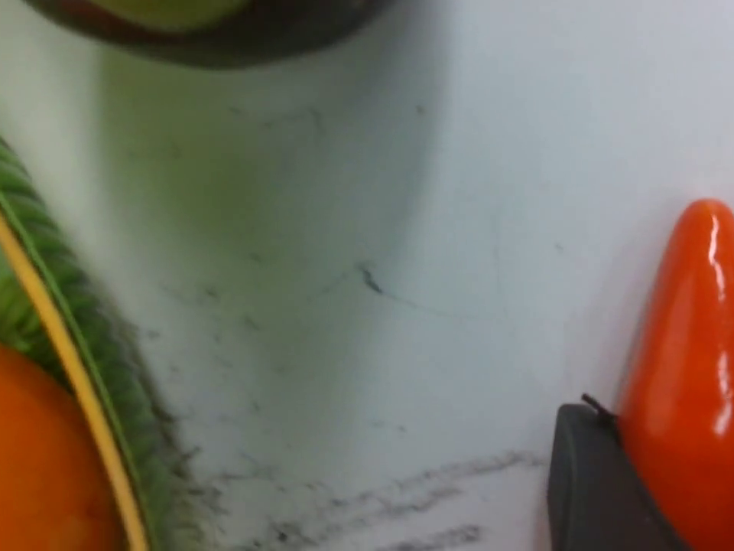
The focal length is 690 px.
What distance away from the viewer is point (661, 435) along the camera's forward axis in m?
0.086

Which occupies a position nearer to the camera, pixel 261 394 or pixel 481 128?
pixel 481 128

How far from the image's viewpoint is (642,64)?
10.4 centimetres

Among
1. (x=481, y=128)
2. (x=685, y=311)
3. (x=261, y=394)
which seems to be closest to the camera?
(x=685, y=311)

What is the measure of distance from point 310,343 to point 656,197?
6.9 cm

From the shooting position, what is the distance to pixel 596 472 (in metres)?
0.089

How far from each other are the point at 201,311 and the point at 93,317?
20 millimetres

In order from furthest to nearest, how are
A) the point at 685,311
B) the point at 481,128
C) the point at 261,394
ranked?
the point at 261,394 → the point at 481,128 → the point at 685,311

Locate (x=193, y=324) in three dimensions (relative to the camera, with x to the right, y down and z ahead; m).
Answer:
(-0.036, 0.010, 0.145)

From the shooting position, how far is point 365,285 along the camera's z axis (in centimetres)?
13.0

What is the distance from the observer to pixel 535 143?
113mm

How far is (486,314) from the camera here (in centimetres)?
12.3

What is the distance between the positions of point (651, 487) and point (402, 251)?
58 millimetres

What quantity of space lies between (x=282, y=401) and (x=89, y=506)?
0.039 metres

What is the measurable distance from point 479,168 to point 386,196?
0.018 metres

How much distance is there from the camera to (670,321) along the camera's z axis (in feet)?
0.285

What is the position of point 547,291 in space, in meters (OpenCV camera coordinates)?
(0.031, 0.003, 0.118)

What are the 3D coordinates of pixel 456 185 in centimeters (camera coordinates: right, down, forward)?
(1.6, -1.6, 11.9)

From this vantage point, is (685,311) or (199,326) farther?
(199,326)

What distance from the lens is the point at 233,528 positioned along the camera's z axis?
15.7cm

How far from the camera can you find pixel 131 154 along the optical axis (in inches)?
5.48

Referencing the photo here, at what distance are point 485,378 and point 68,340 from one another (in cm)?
7.5

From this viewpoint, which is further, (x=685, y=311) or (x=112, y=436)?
(x=112, y=436)
